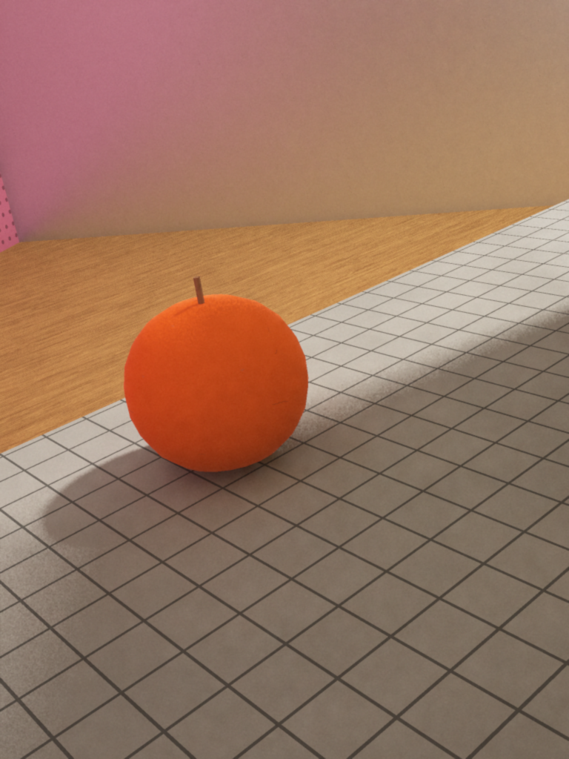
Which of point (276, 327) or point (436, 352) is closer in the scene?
point (276, 327)

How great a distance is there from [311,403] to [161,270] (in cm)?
279.4

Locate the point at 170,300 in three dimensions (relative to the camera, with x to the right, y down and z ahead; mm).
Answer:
(-360, -250, 2785)

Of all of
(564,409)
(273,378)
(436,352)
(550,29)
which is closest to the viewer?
(273,378)

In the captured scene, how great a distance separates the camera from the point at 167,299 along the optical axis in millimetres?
2797

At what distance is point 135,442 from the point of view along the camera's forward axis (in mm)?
376

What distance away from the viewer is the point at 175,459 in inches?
12.81

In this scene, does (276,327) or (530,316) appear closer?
(276,327)

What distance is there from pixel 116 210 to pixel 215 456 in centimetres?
349.6

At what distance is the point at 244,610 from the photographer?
0.263m

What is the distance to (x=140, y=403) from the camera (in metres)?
0.317

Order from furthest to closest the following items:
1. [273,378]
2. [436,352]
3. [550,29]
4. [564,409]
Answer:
[550,29] > [436,352] > [564,409] > [273,378]

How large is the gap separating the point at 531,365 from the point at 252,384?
0.146 m

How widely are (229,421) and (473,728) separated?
136mm

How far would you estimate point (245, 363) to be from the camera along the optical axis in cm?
30.8

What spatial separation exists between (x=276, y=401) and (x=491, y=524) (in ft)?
0.280

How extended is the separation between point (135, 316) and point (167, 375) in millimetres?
2429

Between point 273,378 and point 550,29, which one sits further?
point 550,29

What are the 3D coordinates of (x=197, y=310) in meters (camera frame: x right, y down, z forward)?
(-0.032, -0.025, 0.321)

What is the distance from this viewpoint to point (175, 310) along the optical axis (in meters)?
0.326

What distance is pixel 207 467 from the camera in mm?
324

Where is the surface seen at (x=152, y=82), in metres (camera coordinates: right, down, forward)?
(-0.509, -1.142, 3.388)

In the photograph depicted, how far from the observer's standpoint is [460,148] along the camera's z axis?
124.57 inches
